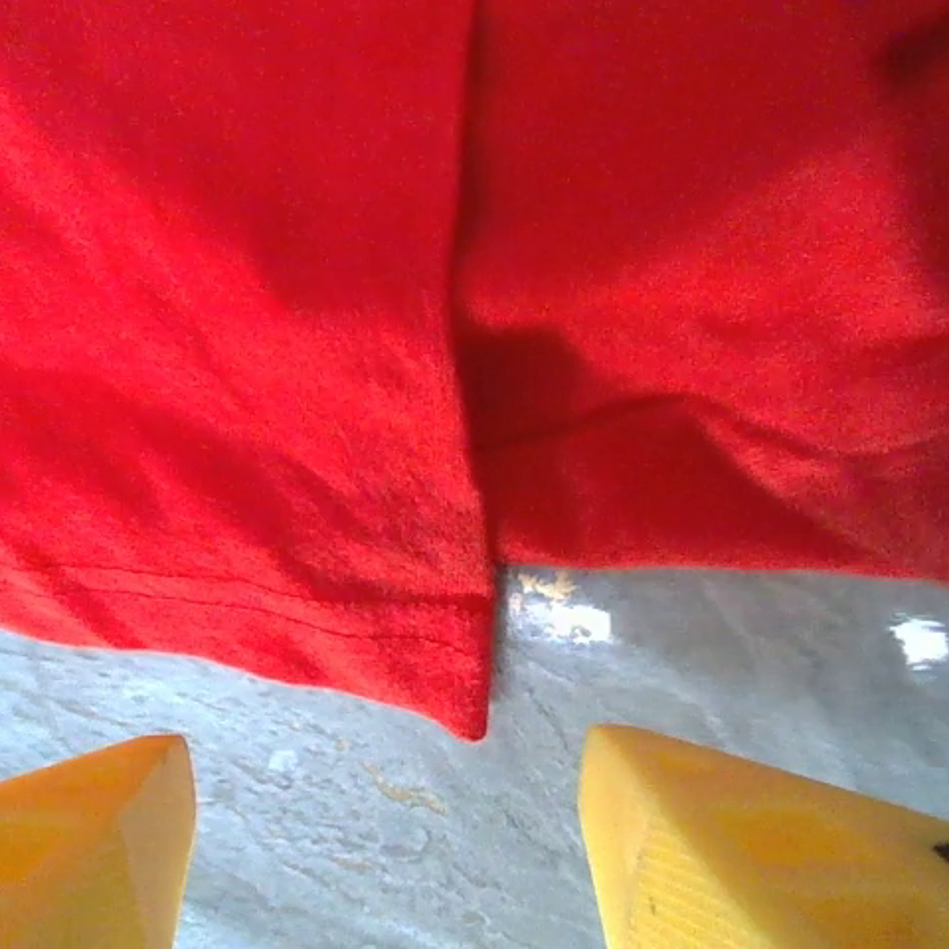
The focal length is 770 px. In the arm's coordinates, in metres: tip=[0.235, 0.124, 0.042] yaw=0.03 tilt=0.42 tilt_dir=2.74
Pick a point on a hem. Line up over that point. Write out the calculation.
Hem: at (238, 603)
Spot straight below the gripper: (445, 673)
Offset right in the image ≈ -0.035 m
Offset up in the image ≈ 0.006 m
Image right, in the arm's axes = (cos(yaw), sin(yaw)) = (cos(0.03), sin(0.03)) = (1.000, 0.030)
Image up, in the arm's axes = (-sin(yaw), cos(yaw)) = (-0.030, 1.000)
Move = offset right × image right + offset up × image up = -0.035 × (1.000, 0.030) + 0.006 × (-0.030, 1.000) = (-0.035, 0.005) m
Goal = tip + move = (0.235, 0.124) + (-0.035, 0.005) = (0.200, 0.129) m
Distance to move = √((-0.035)² + 0.005²) = 0.035 m
Lined up before moving (within 0.02 m)? 0.035 ≥ 0.02, so no
